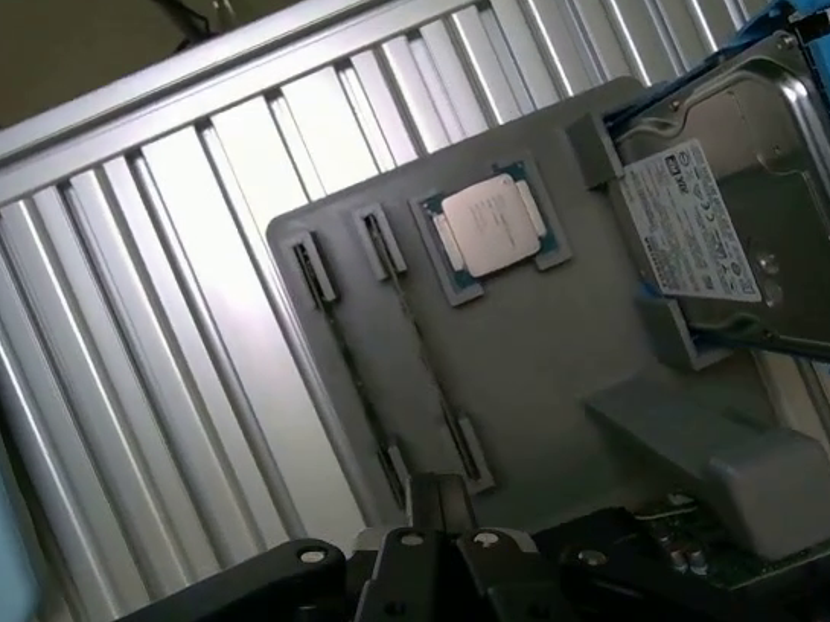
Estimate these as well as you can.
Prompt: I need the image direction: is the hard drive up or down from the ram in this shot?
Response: up

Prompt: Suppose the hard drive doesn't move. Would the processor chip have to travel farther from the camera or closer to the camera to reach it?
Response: closer

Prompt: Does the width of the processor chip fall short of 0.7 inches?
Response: no

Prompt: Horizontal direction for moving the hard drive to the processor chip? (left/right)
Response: left

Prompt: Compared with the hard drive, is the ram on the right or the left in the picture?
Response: left

